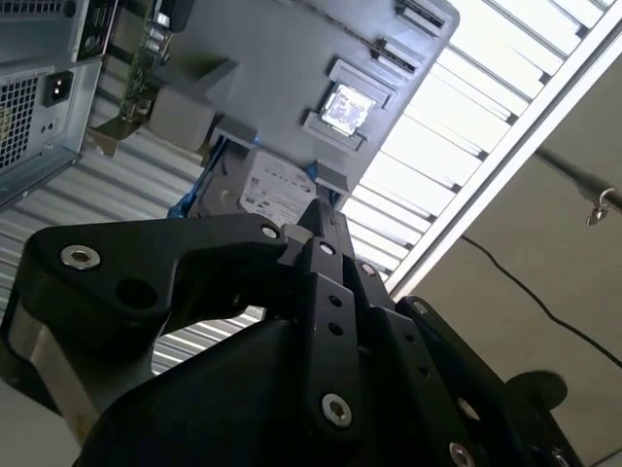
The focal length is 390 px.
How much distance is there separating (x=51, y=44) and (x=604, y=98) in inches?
50.48

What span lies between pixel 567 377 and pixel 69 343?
2.186 meters

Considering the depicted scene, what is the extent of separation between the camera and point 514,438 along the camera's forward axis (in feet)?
0.253

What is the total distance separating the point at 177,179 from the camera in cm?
37.9

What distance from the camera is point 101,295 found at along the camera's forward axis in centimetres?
6.5

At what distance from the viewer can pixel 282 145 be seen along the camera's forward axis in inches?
13.86

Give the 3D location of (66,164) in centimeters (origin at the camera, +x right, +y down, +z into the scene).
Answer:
(-21.7, -6.1, 33.9)

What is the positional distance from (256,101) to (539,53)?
243 millimetres

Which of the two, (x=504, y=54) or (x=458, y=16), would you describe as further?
(x=504, y=54)

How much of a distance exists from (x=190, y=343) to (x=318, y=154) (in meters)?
0.308

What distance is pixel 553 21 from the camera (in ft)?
1.006

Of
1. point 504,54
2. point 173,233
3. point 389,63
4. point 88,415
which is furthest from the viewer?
point 504,54

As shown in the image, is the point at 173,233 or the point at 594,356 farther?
the point at 594,356

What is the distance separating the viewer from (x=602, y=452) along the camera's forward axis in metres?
2.095

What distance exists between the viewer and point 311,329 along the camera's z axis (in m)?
0.078

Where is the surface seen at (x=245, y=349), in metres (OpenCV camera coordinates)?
(-0.013, 0.023, 0.075)

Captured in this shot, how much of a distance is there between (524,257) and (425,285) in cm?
36.5

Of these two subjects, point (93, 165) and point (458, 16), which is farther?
point (93, 165)

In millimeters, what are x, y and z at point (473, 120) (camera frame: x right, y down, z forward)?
(149, -103, 348)

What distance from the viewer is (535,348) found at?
164.8cm

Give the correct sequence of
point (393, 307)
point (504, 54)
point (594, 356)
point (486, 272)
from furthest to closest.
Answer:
point (594, 356)
point (486, 272)
point (504, 54)
point (393, 307)

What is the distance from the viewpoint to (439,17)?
0.912ft

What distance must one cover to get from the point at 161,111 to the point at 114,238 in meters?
0.146
